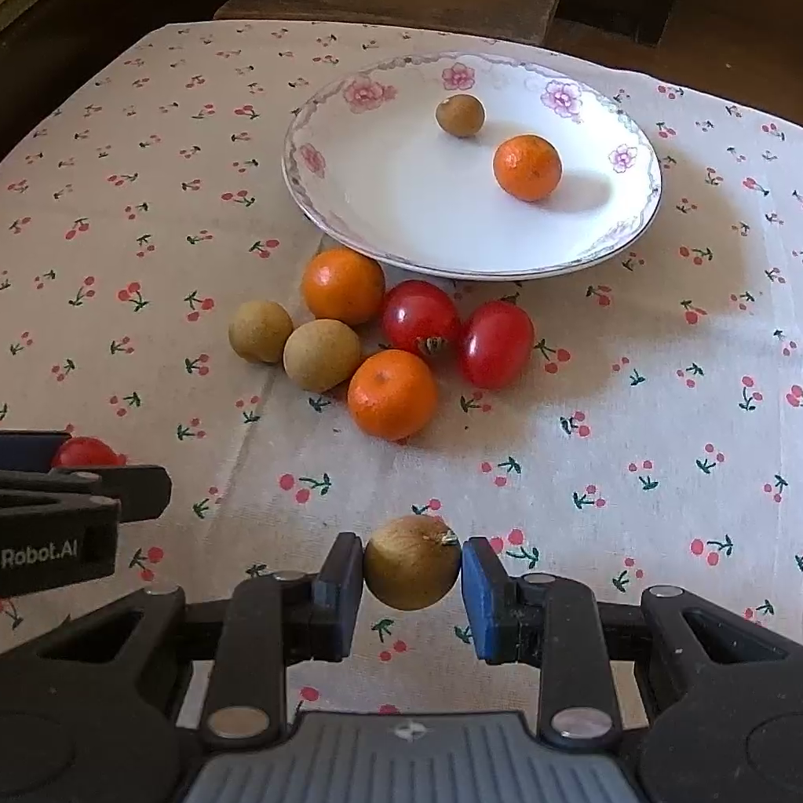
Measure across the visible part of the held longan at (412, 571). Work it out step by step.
Real size ≈ 2.4 cm
Opposite edges: (412, 515), (412, 611)
Apparent size = 611 - 515 = 96 px
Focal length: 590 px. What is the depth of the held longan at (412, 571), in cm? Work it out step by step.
Distance = focal length × real size / apparent size = 590 × 2.4 / 96 = 14.8 cm
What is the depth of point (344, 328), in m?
0.222
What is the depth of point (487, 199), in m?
0.275
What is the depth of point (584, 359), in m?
0.240
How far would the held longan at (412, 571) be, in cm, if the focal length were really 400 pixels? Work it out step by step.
Distance = focal length × real size / apparent size = 400 × 2.4 / 96 = 10.0 cm
